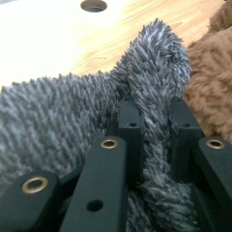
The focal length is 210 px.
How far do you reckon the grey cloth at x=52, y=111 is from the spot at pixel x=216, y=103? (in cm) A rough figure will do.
10 cm

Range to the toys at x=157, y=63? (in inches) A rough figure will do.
4 in

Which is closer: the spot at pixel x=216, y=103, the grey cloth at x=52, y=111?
the grey cloth at x=52, y=111

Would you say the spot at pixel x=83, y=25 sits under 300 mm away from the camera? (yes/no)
no

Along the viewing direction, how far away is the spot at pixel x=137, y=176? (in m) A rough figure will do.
0.09 m

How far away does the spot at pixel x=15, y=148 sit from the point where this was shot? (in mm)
98 mm

